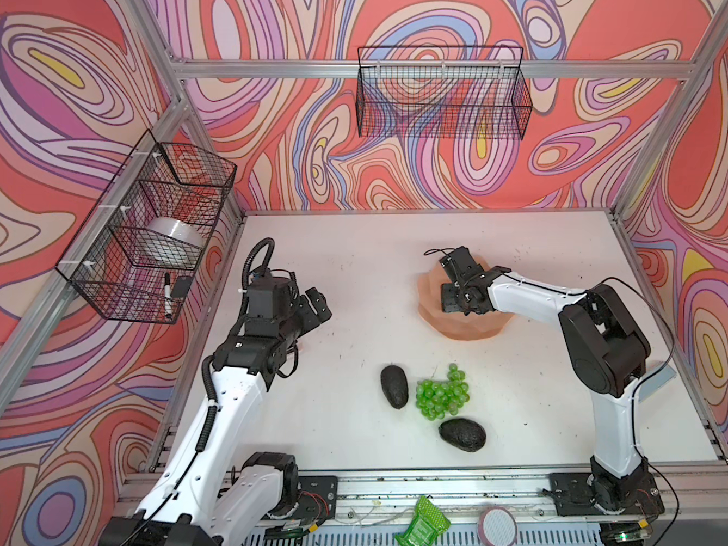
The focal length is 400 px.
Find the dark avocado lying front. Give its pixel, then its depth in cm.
(466, 435), 77.4 cm
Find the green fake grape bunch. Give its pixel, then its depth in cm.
(436, 400), 80.5 cm
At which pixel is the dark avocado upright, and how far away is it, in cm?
(394, 384), 84.0 cm
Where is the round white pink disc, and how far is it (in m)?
(498, 528), 0.673 m
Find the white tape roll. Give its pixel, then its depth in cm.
(180, 235), 73.7 cm
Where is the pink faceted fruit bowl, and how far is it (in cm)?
(458, 325), 99.1 cm
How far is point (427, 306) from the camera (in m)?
0.97
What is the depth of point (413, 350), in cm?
93.7
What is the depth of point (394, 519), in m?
0.73
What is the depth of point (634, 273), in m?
1.11
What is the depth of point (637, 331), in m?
0.56
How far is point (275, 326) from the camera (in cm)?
59.6
